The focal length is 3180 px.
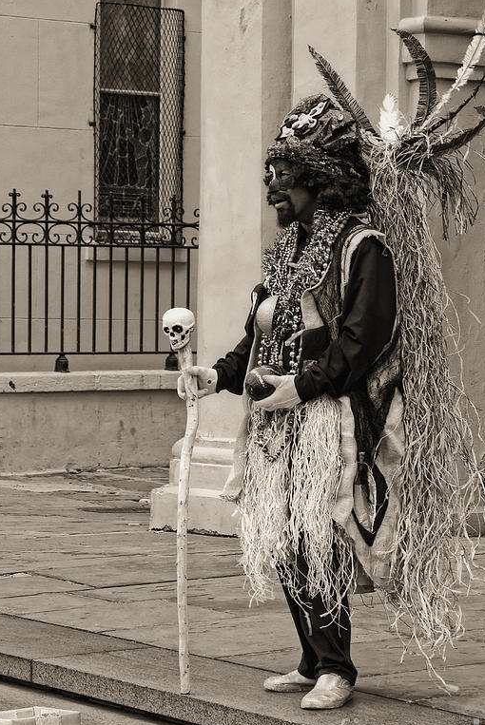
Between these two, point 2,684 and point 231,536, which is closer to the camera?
point 2,684

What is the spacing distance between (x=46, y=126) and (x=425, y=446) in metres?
19.2

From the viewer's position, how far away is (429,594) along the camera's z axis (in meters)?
10.3

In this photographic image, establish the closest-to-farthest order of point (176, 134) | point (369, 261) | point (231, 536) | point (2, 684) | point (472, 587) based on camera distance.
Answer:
point (369, 261), point (2, 684), point (472, 587), point (231, 536), point (176, 134)

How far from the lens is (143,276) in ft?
94.7

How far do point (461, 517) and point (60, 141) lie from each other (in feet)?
63.1

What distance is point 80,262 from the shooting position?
93.6ft

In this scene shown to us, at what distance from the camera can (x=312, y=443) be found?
1027 cm

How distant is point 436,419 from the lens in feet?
34.6

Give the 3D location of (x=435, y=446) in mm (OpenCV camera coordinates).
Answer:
(634, 276, 10478)

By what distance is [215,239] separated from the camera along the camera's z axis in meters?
19.8

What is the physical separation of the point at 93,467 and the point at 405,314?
56.4 feet

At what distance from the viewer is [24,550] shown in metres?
18.0

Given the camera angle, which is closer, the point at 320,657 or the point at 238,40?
the point at 320,657

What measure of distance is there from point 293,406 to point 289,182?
0.76m

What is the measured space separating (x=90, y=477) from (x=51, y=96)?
14.1 ft

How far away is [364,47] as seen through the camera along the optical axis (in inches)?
725

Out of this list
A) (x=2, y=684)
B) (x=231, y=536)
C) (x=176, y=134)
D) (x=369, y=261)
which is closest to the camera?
(x=369, y=261)

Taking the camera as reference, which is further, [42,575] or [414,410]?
[42,575]

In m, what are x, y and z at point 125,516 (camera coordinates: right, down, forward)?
(-0.80, 1.05, 21.65)

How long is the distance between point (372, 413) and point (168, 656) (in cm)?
190

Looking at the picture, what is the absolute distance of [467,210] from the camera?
11.3 metres

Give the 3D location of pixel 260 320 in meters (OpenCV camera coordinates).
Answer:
(0.06, -0.14, 10.62)
